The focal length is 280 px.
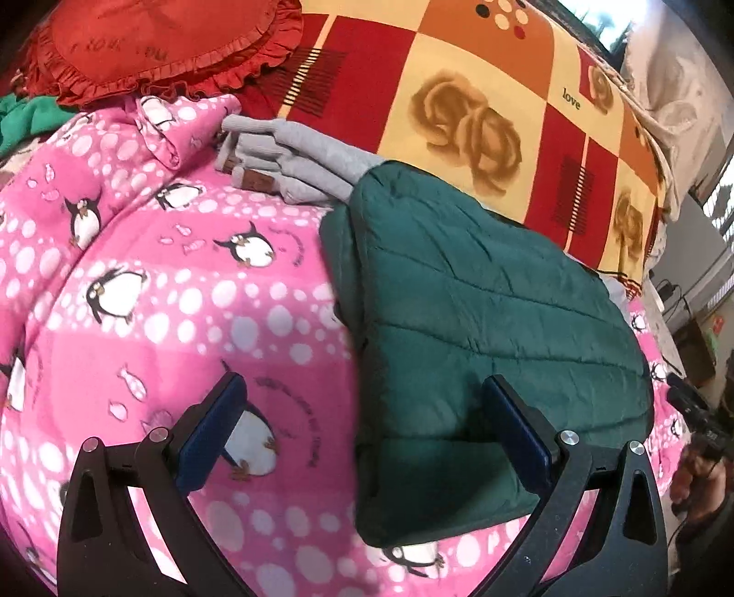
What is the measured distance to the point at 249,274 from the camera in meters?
0.192

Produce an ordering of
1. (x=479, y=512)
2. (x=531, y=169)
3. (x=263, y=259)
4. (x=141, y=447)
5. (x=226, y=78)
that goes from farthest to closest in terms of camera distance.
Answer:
(x=531, y=169) → (x=226, y=78) → (x=263, y=259) → (x=479, y=512) → (x=141, y=447)

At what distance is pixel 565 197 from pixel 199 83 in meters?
0.609

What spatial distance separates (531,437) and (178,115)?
0.368m

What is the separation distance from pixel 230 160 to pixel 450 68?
33.9 centimetres

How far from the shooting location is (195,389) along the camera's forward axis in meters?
0.128

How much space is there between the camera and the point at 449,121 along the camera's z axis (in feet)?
1.097

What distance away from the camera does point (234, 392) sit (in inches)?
3.88

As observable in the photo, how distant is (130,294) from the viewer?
0.146 metres

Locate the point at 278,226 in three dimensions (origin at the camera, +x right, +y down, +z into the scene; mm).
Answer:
(-76, -68, 242)

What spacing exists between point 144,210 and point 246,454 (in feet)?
0.769

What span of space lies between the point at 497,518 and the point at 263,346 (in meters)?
0.157

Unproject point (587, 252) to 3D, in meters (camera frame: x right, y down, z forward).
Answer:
(0.477, -0.105, 0.458)

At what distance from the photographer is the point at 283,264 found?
0.209 m

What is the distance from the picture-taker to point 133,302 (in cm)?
14.3

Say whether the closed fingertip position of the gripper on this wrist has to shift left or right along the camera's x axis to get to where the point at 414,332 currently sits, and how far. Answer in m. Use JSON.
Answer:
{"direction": "right", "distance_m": 0.025}

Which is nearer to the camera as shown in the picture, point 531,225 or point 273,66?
point 273,66

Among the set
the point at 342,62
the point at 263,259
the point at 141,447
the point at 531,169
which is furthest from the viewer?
the point at 531,169

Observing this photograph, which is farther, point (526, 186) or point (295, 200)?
point (526, 186)

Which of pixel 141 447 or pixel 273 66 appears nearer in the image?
pixel 141 447

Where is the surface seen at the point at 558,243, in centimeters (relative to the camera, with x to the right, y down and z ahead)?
(37.0, -11.2, 43.8)

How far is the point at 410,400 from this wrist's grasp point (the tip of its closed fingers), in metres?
0.028

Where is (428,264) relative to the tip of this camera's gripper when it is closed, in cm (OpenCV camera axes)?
(3.8, -5.6, 3.0)

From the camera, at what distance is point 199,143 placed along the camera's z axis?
232mm

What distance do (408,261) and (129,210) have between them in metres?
0.256

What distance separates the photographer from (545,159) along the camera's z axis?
1.227 feet

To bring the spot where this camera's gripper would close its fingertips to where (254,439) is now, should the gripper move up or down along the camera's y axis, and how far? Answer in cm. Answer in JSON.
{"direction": "down", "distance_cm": 3.4}
